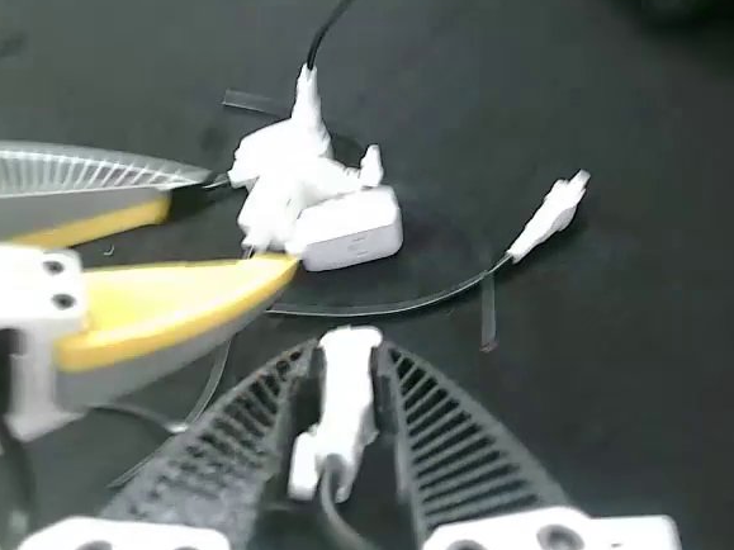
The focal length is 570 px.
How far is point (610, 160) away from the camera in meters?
0.320

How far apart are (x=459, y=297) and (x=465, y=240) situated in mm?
34

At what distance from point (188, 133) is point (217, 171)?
1.60 inches

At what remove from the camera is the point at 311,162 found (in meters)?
0.303

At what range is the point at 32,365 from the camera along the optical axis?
0.118m

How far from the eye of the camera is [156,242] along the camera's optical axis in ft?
1.029

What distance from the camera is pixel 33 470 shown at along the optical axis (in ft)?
0.836

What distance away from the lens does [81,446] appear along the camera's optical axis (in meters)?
0.258

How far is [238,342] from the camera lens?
0.278 m

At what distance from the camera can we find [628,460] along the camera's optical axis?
237 mm

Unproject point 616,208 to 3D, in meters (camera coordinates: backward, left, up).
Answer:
(-0.303, -0.132, 0.035)

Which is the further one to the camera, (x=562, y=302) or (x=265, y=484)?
(x=562, y=302)

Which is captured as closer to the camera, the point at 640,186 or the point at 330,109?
the point at 640,186

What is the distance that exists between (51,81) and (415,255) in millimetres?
288

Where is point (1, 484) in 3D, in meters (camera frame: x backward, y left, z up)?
(-0.251, 0.157, -0.090)

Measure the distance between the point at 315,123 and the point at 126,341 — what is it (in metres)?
0.220

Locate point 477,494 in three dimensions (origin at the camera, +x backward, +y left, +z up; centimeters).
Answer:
(-8.5, -1.6, -3.2)

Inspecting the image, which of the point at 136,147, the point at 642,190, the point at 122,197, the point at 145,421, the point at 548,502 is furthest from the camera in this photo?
the point at 136,147

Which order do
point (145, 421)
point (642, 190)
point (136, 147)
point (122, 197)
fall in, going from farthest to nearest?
point (136, 147) > point (642, 190) > point (145, 421) > point (122, 197)

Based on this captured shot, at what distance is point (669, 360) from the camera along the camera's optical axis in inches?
10.15

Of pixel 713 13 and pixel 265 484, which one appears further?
pixel 713 13

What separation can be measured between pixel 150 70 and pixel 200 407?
24.9 cm

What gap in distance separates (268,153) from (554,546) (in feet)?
0.868
